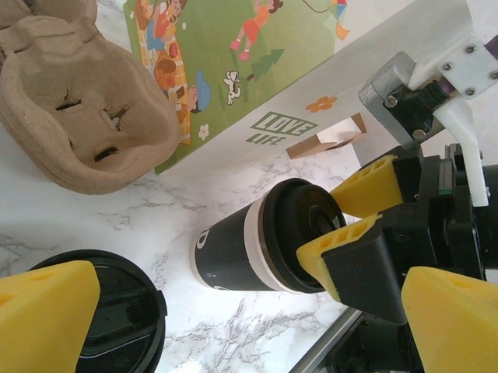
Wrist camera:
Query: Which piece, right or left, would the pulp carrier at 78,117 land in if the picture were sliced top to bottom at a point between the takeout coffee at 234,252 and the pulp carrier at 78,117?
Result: left
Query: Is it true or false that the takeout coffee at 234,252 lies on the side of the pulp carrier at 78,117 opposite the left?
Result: true
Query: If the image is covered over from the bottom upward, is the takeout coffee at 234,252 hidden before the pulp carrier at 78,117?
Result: yes
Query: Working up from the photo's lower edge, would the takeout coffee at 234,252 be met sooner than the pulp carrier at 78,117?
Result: yes
